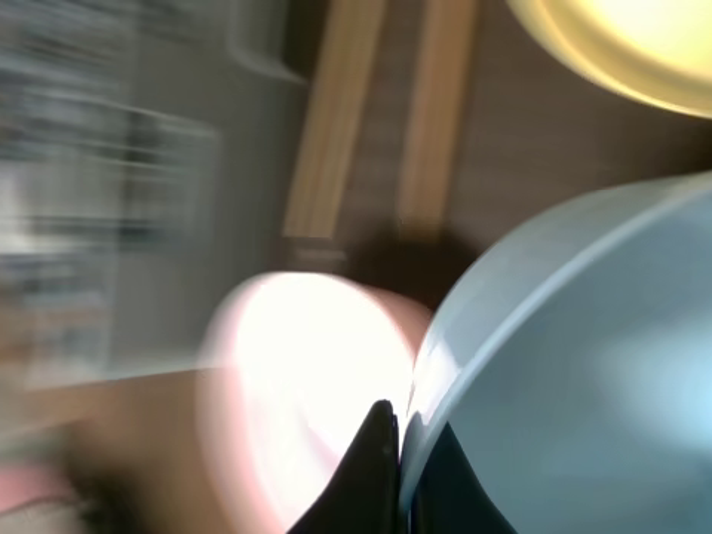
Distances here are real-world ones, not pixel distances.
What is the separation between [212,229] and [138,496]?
0.23m

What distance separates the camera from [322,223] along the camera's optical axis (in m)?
0.23

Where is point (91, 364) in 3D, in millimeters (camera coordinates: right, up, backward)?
(-119, -44, -228)

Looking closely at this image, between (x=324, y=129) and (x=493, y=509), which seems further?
(x=324, y=129)

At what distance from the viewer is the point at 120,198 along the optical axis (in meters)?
0.22

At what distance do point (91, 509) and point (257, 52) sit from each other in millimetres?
374

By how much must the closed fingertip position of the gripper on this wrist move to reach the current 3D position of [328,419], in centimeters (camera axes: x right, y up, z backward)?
(-2.1, -3.7, -13.3)

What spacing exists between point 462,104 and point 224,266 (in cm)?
14.7

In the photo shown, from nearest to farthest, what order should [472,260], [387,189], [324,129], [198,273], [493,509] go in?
[493,509], [472,260], [387,189], [324,129], [198,273]

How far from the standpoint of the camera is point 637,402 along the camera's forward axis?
5.38 inches

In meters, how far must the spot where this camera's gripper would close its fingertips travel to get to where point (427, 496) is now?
0.03

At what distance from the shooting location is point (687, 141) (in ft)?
0.44

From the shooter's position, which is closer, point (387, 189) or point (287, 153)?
point (387, 189)

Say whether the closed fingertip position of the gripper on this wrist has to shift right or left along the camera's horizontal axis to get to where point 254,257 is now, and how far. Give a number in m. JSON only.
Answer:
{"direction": "left", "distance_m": 0.061}

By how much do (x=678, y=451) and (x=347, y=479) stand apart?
12.0 centimetres

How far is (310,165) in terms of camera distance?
0.24 meters

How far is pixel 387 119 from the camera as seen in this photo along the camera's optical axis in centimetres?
20.7

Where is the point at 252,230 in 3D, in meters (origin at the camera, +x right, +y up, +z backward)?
(-0.053, 0.019, -0.259)

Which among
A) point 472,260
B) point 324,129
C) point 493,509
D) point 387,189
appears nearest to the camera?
point 493,509

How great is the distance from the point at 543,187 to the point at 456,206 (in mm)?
35

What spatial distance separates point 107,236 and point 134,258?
15mm

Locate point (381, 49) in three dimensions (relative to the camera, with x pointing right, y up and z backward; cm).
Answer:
(1.2, 9.5, -20.9)

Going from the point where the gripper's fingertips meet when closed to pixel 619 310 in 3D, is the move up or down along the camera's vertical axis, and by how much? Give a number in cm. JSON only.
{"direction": "up", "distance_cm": 2.2}

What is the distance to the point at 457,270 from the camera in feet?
0.61

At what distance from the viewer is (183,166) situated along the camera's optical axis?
234 millimetres

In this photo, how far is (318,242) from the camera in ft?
0.77

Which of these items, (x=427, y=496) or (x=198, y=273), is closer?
(x=427, y=496)
